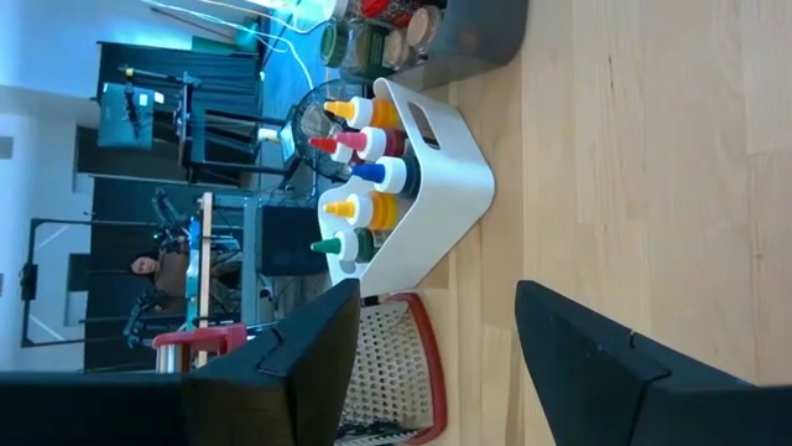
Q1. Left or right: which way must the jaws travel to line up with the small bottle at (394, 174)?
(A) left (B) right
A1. (A) left

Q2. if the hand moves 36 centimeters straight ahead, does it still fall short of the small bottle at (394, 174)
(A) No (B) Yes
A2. (A) No

